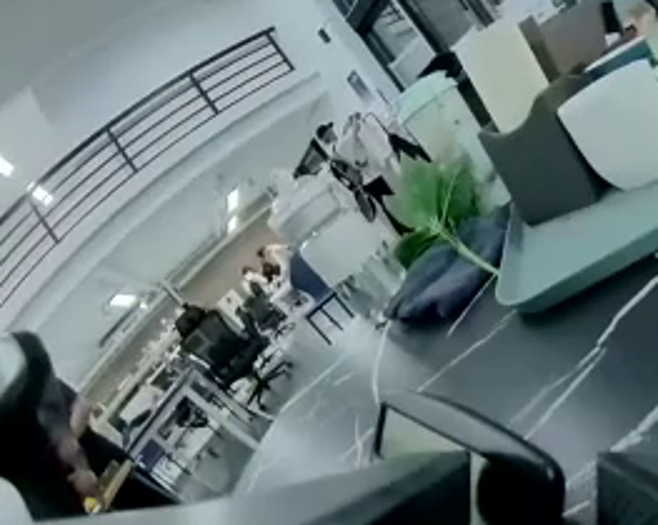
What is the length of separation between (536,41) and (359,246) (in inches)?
10.82

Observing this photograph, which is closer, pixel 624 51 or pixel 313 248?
pixel 624 51

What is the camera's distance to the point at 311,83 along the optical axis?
17.279ft

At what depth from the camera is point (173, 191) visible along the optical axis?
15.775 feet

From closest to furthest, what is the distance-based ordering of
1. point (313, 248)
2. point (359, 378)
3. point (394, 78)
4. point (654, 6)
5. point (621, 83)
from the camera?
point (621, 83), point (359, 378), point (313, 248), point (654, 6), point (394, 78)

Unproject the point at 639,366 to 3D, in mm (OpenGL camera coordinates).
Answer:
(123, -46, -116)

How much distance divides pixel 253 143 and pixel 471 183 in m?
5.084

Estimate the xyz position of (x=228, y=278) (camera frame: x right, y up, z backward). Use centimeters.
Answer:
(-135.0, -21.1, -554.8)

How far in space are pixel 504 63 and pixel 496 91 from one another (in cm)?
2.6

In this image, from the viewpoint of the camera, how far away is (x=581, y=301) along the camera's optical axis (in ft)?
0.592

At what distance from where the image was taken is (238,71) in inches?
201.35

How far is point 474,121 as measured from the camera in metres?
0.424

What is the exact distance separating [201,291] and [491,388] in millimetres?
5569

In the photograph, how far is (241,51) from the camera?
5.136m

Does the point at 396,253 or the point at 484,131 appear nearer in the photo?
the point at 484,131

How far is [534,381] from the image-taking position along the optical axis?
0.549 ft

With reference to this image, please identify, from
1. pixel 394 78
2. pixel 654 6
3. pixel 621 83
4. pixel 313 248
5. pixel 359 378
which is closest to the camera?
pixel 621 83

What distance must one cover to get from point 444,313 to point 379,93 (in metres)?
4.636

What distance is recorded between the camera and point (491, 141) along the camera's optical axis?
0.310 metres

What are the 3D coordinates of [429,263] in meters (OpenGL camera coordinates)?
(0.104, -0.001, -0.403)

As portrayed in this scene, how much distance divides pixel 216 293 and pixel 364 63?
3.457 metres

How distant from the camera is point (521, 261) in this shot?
27.6 cm

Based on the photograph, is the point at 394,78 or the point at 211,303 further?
the point at 211,303
